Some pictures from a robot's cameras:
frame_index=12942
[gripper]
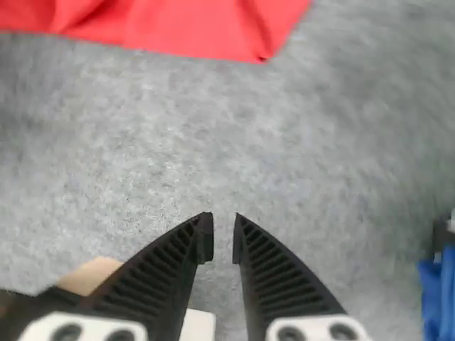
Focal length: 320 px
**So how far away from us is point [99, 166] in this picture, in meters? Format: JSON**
{"answer_m": 0.219}

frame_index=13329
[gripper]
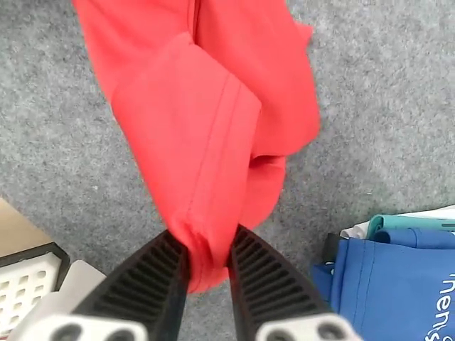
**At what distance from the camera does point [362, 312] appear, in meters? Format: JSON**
{"answer_m": 0.213}

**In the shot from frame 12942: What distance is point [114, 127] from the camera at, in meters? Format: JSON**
{"answer_m": 0.208}

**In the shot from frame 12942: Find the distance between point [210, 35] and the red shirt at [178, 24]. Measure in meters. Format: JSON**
{"answer_m": 0.018}

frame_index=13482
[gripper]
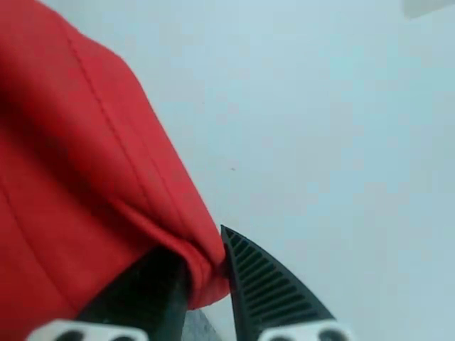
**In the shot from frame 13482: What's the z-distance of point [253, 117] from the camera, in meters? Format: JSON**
{"answer_m": 0.329}

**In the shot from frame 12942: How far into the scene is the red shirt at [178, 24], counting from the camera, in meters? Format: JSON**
{"answer_m": 0.179}

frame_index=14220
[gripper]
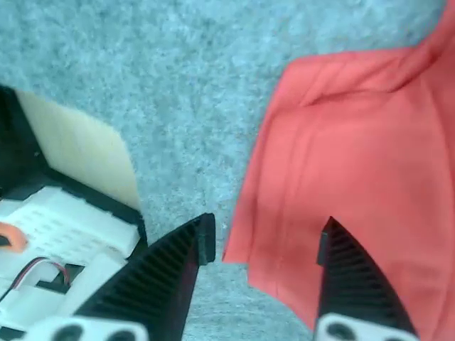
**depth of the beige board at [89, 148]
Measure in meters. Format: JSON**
{"answer_m": 0.154}

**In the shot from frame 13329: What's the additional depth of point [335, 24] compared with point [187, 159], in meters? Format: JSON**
{"answer_m": 0.107}

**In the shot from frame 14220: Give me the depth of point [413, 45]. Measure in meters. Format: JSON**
{"answer_m": 0.102}

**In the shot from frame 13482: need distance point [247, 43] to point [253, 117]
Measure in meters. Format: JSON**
{"answer_m": 0.070}

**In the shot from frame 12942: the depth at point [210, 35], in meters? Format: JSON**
{"answer_m": 0.181}

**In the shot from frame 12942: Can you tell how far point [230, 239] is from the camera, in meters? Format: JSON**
{"answer_m": 0.240}

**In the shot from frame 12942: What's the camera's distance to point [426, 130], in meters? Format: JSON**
{"answer_m": 0.205}

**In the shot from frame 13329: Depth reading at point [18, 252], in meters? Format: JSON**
{"answer_m": 0.205}

